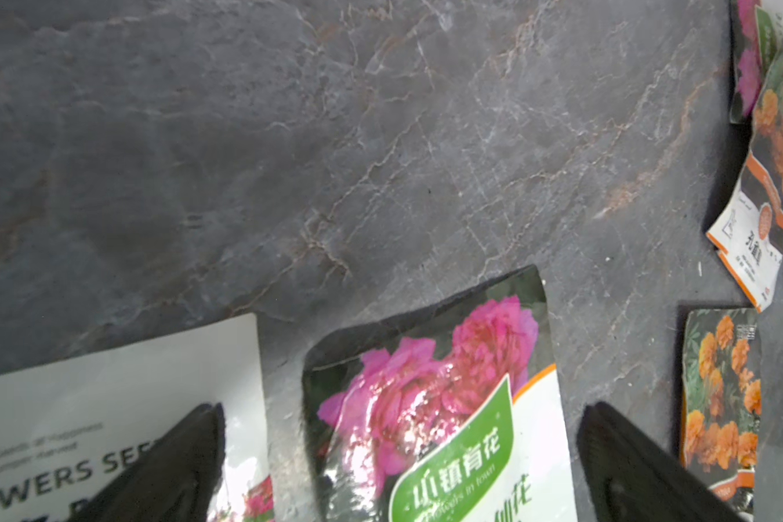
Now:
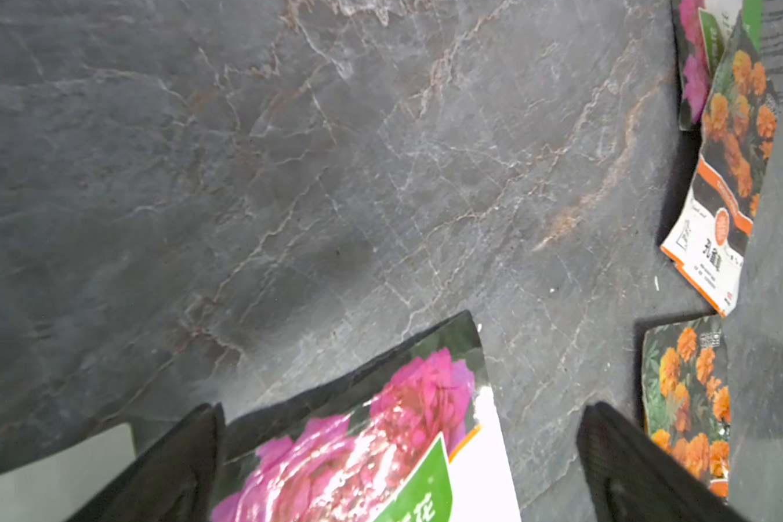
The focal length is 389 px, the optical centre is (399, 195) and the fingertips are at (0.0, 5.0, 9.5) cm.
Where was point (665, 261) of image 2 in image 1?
[710, 249]
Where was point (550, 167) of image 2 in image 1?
[613, 140]
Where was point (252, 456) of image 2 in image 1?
[357, 361]
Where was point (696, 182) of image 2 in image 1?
[745, 174]
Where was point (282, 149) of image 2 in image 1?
[390, 88]
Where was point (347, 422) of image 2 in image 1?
[433, 346]
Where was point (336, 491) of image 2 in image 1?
[421, 408]
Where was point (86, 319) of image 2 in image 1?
[228, 216]
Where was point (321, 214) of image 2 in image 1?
[418, 154]
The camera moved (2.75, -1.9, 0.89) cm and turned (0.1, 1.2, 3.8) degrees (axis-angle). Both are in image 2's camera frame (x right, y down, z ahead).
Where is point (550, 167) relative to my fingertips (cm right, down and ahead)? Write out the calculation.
In image 1: (613, 140)
Lens distortion: small
With the camera's turn undone = (613, 140) rotated by (-0.1, -1.2, -3.8) degrees = (598, 128)
Parallax in x = 598 - 550 = 48 px
Pixels from centre = 598 - 399 = 199 px
Depth = (focal length · move right - pixels from centre · move ahead) / parallax = (389 · 2.75 - 199 · 0.89) / 48 = (1069.75 - 177.11) / 48 = 892.64 / 48 = 18.6 cm
Right of the camera = (x - centre x) · depth / focal length = (550 - 399) · 18.6 / 389 = 7.2 cm
Down from the camera = (y - centre y) · depth / focal length = (167 - 195) · 18.6 / 389 = -1.3 cm
Offset = (right, down, depth) - fingertips = (7.2, -1.3, 18.6) - (0.0, 5.0, 9.5) = (7.2, -6.3, 9.1) cm
Between the fingers? no
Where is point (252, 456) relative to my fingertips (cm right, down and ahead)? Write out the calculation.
In image 1: (357, 361)
Lens distortion: small
With the camera's turn undone = (357, 361) rotated by (-0.1, -1.2, -3.8) degrees = (360, 365)
Parallax in x = 360 - 252 = 108 px
Pixels from centre = 360 - 399 = -39 px
Depth = (focal length · move right - pixels from centre · move ahead) / parallax = (389 · 2.75 - (-39) · 0.89) / 108 = (1069.75 - (-34.71)) / 108 = 1104.46 / 108 = 10.2 cm
Right of the camera ≈ -3.9 cm
Down from the camera ≈ 6.4 cm
Offset = (right, down, depth) - fingertips = (-3.9, 6.4, 10.2) - (0.0, 5.0, 9.5) = (-3.9, 1.4, 0.7) cm
Between the fingers? maybe
